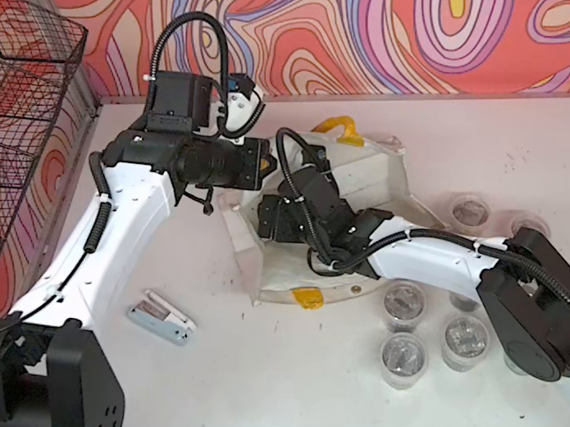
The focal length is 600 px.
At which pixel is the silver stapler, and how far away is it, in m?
(157, 316), 0.905 m
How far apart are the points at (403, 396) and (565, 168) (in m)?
0.523
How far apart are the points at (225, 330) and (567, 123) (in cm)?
79.9
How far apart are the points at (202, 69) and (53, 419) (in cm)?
84.8
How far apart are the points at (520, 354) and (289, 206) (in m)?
0.333
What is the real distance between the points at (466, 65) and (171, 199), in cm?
78.0
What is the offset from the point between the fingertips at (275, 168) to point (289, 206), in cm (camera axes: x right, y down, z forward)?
2.7, 4.8, -7.2
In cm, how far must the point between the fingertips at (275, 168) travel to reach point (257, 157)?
10.9
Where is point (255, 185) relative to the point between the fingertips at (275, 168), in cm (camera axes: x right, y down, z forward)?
-1.1, 1.9, -10.9
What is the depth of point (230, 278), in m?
0.966
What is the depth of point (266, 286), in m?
0.834
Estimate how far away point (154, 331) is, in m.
0.900
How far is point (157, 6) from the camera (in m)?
1.092
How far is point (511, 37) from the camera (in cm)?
115.9
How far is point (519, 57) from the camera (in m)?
1.181
